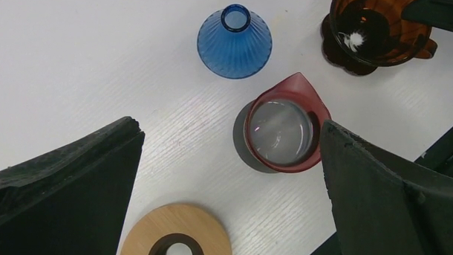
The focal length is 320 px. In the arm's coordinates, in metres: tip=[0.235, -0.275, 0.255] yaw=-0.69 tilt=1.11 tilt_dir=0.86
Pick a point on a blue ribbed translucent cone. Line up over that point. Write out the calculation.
Blue ribbed translucent cone: pixel (233, 37)
Spot straight below the gripper: (231, 146)
Offset right in the image ~ 0.002 m
Offset up in the image ~ 0.111 m
Image right, in the arm's axes = (cos(yaw), sin(yaw)) = (cos(-0.69), sin(-0.69)) = (0.771, -0.637)
Image up, in the arm's axes = (-sin(yaw), cos(yaw)) = (0.637, 0.771)
Move = offset right * image right + offset up * image up = 0.002 * (0.771, -0.637) + 0.111 * (0.637, 0.771) = (0.072, 0.084) m
Target = tip + move = (0.235, -0.275) + (0.072, 0.084) = (0.307, -0.191) m
Distance to move = sqrt(0.072**2 + 0.084**2) = 0.111 m
Already lined up (within 0.02 m)? 0.111 >= 0.02, so no
